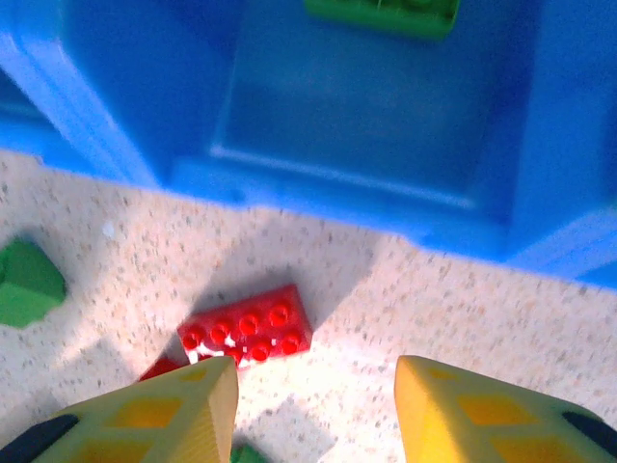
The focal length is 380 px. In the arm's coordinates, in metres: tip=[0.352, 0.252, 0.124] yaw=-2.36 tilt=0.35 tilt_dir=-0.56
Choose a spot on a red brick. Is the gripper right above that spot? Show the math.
Red brick: at (248, 329)
Going straight down, the gripper lands at: (331, 276)
Offset right in the image ≈ -0.041 m
Offset up in the image ≈ -0.023 m
Image right, in the arm's axes = (cos(yaw), sin(yaw)) = (cos(-2.36), sin(-2.36)) = (-0.710, -0.704)
Image up, in the arm's axes = (-sin(yaw), cos(yaw)) = (0.704, -0.710)
Move = offset right * image right + offset up * image up = -0.041 * (-0.710, -0.704) + (-0.023) * (0.704, -0.710) = (0.013, 0.045) m
Target = tip + move = (0.352, 0.252) + (0.013, 0.045) = (0.365, 0.297) m
Length of the move = sqrt(0.013^2 + 0.045^2) = 0.047 m
Lined up (within 0.02 m)? 0.047 >= 0.02, so no
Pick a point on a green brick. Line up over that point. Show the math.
Green brick: at (381, 14)
Going straight down, the gripper lands at: (331, 276)
Offset right in the image ≈ 0.024 m
Offset up in the image ≈ 0.122 m
Image right, in the arm's axes = (cos(yaw), sin(yaw)) = (cos(-2.36), sin(-2.36)) = (-0.710, -0.704)
Image up, in the arm's axes = (-sin(yaw), cos(yaw)) = (0.704, -0.710)
Move = offset right * image right + offset up * image up = 0.024 * (-0.710, -0.704) + 0.122 * (0.704, -0.710) = (0.069, -0.104) m
Target = tip + move = (0.352, 0.252) + (0.069, -0.104) = (0.421, 0.148) m
Length of the move = sqrt(0.069^2 + (-0.104)^2) = 0.125 m
Already lined up (within 0.02 m)? 0.125 >= 0.02, so no
